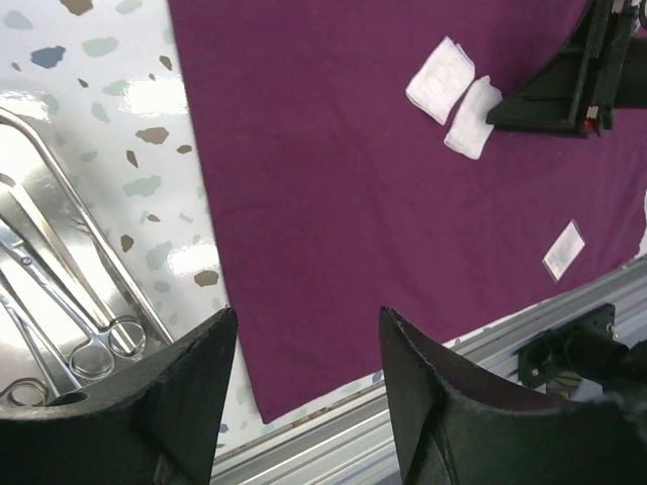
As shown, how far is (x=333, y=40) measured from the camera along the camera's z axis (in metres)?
0.316

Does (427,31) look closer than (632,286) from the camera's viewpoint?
Yes

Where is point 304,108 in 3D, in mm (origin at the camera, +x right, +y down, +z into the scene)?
(-20, -111, 318)

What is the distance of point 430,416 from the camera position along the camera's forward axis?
3.13 inches

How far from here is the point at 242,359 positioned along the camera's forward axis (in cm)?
34.2

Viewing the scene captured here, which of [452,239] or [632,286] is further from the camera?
[632,286]

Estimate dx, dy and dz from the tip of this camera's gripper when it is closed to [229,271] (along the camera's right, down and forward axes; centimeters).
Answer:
(-7.3, -0.4, 17.1)

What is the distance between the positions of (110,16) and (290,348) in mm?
284

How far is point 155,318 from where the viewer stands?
0.263 metres

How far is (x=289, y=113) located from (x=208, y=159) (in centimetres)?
7.4

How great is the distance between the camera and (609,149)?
51.0cm

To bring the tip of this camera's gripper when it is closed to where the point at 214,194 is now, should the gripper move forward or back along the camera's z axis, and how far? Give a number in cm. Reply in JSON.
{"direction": "forward", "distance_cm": 15.3}

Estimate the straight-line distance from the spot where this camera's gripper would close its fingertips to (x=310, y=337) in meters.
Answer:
0.228

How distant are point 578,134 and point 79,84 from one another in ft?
1.350

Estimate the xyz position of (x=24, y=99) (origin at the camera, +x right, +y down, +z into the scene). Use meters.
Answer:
(-0.188, -0.090, 0.240)

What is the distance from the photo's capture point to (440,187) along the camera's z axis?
0.398 metres

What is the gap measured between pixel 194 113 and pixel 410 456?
0.265 metres

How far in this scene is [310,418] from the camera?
393mm

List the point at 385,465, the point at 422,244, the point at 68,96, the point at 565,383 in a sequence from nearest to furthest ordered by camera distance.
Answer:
the point at 68,96
the point at 422,244
the point at 385,465
the point at 565,383

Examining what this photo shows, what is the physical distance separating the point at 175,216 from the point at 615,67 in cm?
36.5

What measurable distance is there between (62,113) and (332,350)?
286 mm

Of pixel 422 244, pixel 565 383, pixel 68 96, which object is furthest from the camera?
pixel 565 383

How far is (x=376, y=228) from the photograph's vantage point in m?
0.374

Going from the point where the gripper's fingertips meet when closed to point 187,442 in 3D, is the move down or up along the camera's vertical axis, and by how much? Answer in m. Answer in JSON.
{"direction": "down", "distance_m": 0.022}

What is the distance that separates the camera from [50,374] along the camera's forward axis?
0.277 metres

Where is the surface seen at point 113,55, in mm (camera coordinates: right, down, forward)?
(-142, -125, 255)

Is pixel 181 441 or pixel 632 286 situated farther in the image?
pixel 632 286
